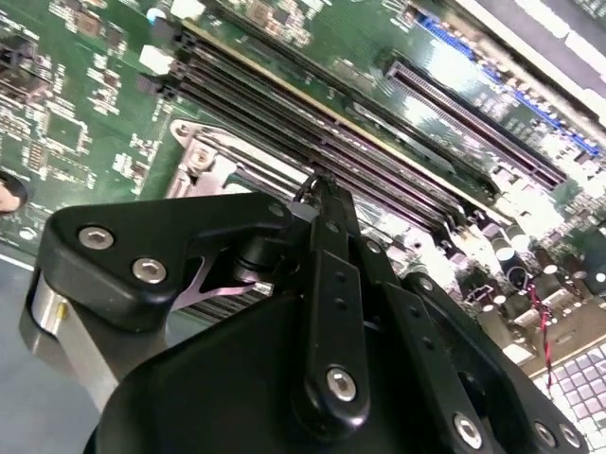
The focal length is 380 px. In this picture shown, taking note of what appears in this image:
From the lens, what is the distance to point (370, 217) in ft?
0.60

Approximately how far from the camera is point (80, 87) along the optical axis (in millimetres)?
154

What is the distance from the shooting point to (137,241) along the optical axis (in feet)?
0.26

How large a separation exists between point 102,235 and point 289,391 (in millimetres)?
48

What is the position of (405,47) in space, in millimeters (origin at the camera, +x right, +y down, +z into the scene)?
(38, -65, 138)

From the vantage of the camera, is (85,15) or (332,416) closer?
(332,416)

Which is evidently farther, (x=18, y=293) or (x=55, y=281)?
(x=18, y=293)

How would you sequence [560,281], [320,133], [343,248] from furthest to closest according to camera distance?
[560,281] → [320,133] → [343,248]

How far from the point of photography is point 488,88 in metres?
0.14

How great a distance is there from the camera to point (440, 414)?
0.217 ft

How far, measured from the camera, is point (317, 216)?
0.402 ft

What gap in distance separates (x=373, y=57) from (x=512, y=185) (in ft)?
0.28

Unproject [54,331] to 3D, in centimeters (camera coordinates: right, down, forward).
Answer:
(-5.3, 2.3, 7.9)

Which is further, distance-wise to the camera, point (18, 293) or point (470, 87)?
point (18, 293)

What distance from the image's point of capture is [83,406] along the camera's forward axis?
179 millimetres

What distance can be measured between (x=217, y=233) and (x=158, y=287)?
0.03 metres

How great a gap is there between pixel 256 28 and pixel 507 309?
192mm

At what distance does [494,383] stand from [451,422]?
0.116ft

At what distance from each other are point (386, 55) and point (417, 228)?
0.09 m

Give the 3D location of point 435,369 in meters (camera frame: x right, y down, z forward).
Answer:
(0.027, 0.030, 0.077)

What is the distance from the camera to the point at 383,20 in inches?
5.23

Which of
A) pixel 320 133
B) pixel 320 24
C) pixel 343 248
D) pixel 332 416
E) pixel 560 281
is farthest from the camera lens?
pixel 560 281

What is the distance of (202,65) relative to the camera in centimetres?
14.2
